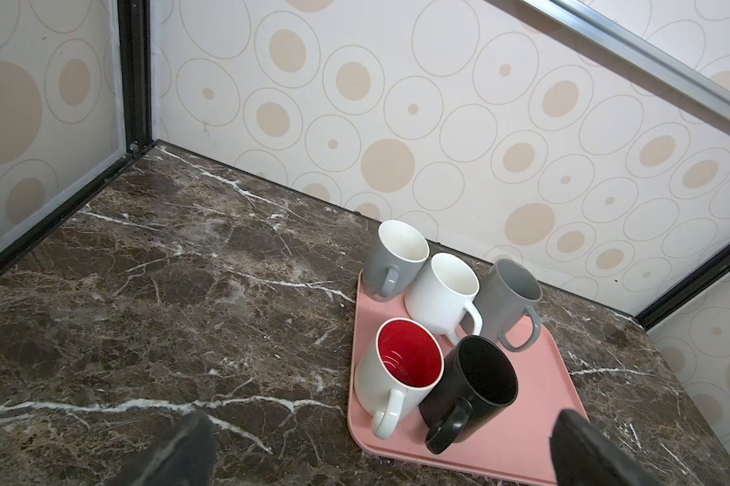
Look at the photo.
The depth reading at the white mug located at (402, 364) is 430 mm.
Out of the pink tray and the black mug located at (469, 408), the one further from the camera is the pink tray.
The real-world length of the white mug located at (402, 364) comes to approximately 109 mm.
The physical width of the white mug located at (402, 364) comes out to 74 mm.
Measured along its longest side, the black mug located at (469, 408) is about 123 mm.
